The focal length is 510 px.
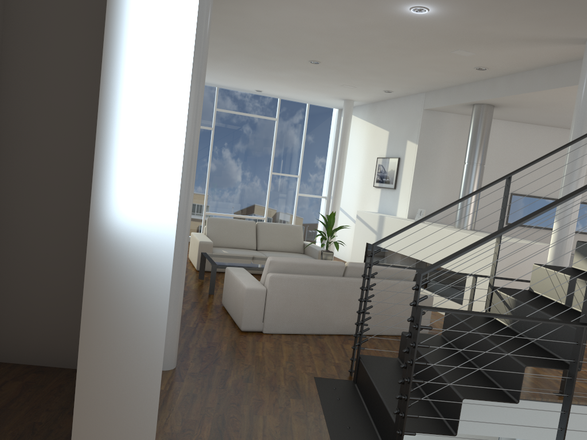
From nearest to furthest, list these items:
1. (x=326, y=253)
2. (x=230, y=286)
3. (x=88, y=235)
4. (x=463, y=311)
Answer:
(x=88, y=235), (x=463, y=311), (x=230, y=286), (x=326, y=253)

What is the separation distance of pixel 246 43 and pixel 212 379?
134 inches

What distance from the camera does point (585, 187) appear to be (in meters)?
2.08

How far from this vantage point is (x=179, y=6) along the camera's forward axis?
0.79 meters

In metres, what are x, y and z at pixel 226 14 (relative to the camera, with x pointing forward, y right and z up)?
(4.09, -0.54, 1.77)

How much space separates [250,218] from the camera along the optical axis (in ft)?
27.1

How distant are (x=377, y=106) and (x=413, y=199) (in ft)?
5.65

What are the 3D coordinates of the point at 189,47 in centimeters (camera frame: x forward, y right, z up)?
(81, -16, 29)

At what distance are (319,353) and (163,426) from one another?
1.44 m

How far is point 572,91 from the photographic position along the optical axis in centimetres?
439

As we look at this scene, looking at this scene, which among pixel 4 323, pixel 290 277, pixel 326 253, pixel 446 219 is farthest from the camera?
pixel 446 219

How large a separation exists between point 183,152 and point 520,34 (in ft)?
12.1

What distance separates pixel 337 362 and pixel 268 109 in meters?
5.58

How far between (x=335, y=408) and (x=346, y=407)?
0.23 feet

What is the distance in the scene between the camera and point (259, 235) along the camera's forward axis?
6450 millimetres

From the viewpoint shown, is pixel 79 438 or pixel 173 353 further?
pixel 173 353

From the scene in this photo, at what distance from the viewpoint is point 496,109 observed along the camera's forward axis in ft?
18.5

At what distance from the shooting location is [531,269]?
459cm

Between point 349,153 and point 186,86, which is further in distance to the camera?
point 349,153

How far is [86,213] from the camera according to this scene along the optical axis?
8.68 ft

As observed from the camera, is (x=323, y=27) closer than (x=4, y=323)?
No

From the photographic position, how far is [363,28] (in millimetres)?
4044

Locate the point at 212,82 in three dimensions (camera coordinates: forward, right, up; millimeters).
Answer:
(7408, -1182, 2195)
